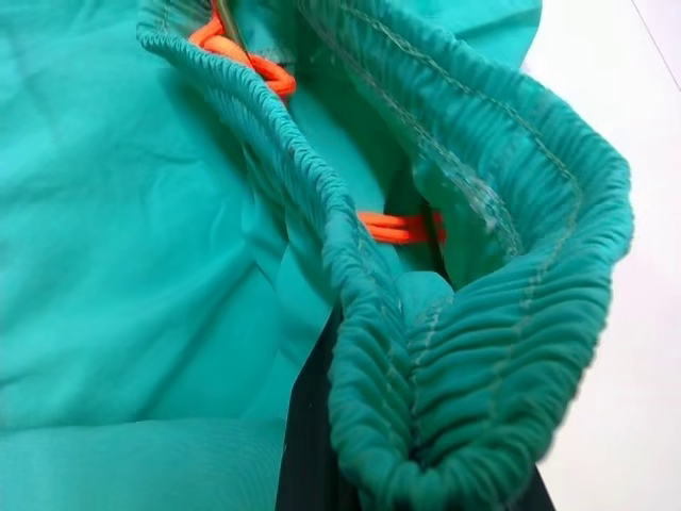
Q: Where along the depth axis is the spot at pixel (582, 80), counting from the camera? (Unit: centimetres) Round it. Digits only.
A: 24
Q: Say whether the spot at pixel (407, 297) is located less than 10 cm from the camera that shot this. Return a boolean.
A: true
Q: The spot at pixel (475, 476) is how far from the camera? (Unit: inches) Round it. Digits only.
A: 2
